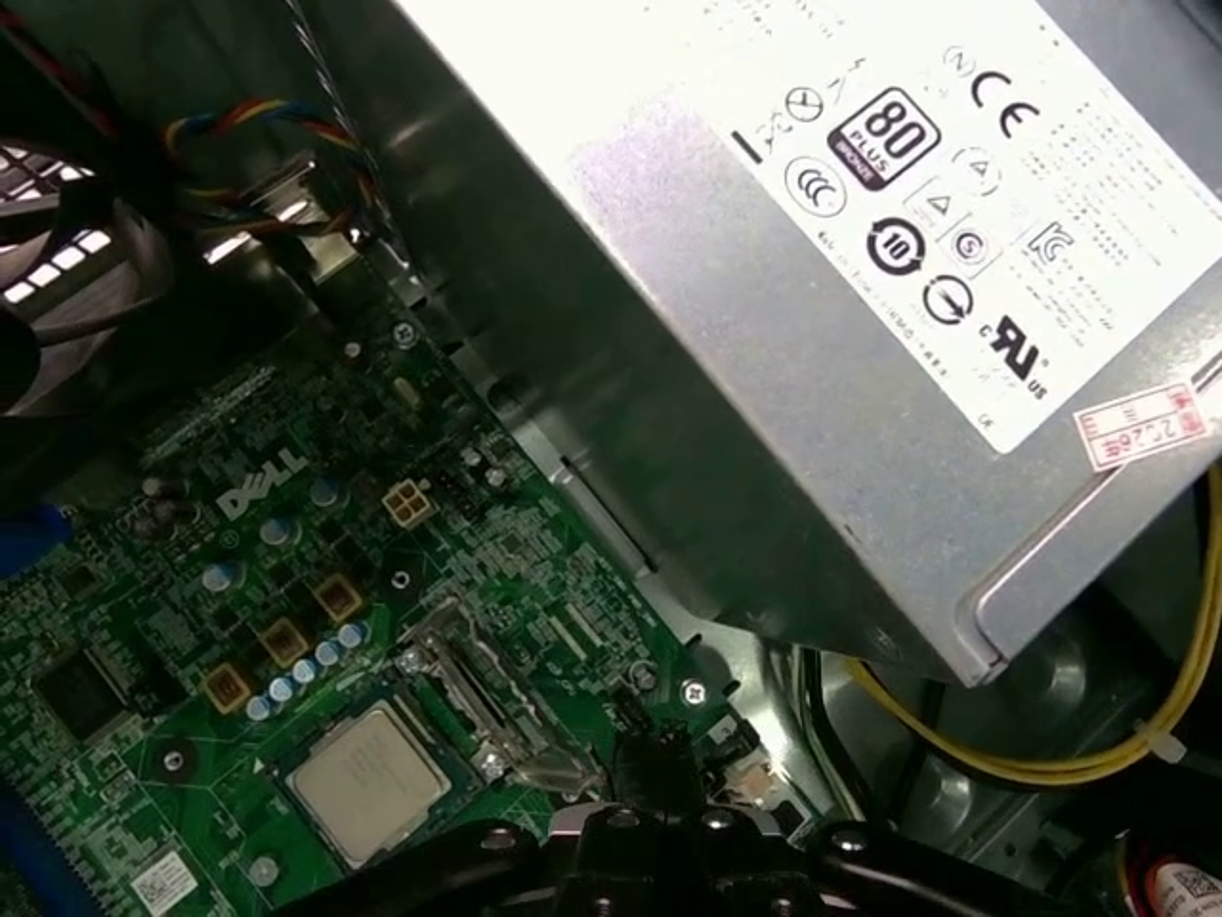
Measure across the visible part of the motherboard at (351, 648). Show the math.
Actual size ≈ 15.9 cm
Opposite edges: (69, 866), (555, 492)
Size in pixels = sqrt((555 - 69)^2 + (866 - 492)^2) = 613 px
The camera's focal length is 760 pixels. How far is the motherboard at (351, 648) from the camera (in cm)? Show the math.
Distance from the camera = focal length * actual size / size in pixels = 760 * 15.9 / 613 = 19.7 cm
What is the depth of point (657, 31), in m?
0.09
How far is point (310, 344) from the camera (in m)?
0.22
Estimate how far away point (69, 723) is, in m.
0.20
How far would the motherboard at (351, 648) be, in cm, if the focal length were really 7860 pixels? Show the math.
Distance from the camera = focal length * actual size / size in pixels = 7860 * 15.9 / 613 = 203.9 cm
